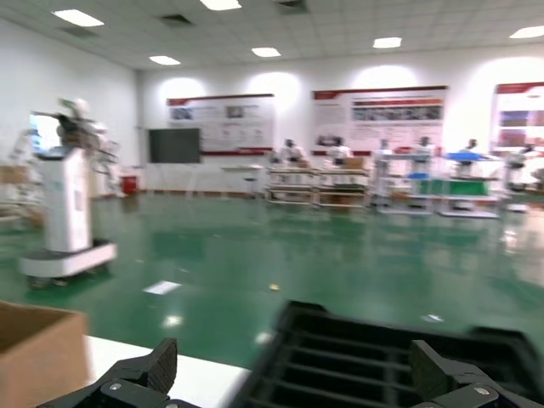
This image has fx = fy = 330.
**Question:** Looking at this photo, what's the depth of the point at [423, 73]? No need to be exact.
**Answer:** 7.0 m

**Question:** Looking at this photo, is the point at [393, 76] farther from the camera than the container at [375, 348]? Yes or no?
**Answer:** Yes

